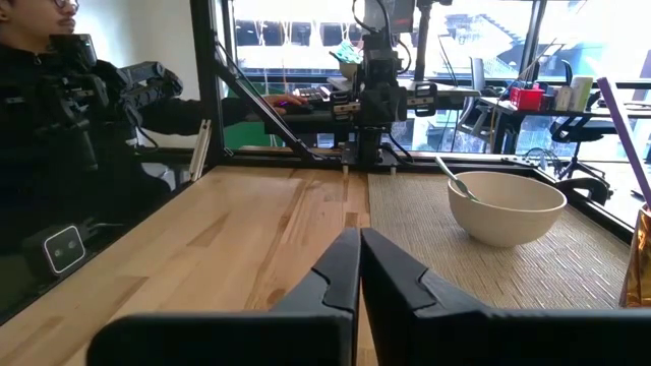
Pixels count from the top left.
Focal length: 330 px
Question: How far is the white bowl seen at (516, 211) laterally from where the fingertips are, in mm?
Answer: 216 mm to the right or so.

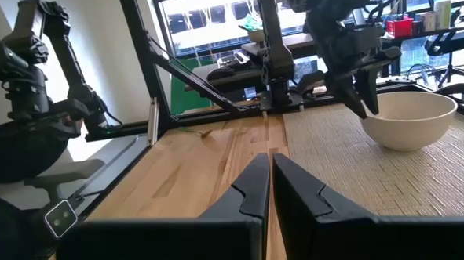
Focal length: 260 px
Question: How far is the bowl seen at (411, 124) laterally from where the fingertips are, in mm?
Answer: 233 mm to the right or so.

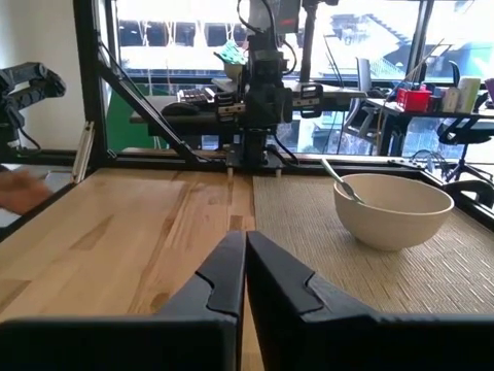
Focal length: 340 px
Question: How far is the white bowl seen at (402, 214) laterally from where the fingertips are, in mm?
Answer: 216 mm to the right or so.

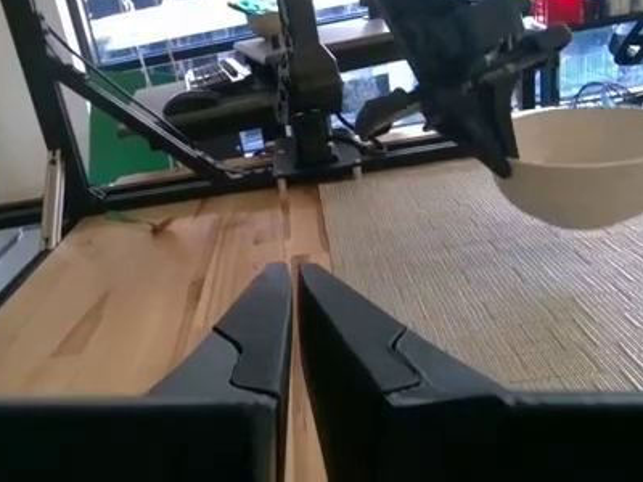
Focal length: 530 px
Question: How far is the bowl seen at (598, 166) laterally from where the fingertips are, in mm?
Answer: 237 mm to the right or so.

